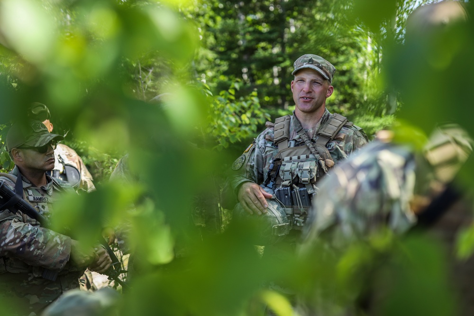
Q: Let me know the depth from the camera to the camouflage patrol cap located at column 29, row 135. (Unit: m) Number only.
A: 2.72
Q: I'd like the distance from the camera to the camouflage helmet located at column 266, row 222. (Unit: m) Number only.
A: 2.67
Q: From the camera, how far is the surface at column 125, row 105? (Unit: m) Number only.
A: 2.55
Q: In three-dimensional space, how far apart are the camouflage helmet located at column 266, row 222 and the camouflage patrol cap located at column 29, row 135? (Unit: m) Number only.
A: 0.99
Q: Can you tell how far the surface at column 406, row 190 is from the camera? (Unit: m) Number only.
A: 2.80
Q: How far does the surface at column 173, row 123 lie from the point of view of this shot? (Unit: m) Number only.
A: 2.55
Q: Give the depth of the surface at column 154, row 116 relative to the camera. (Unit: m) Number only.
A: 2.54
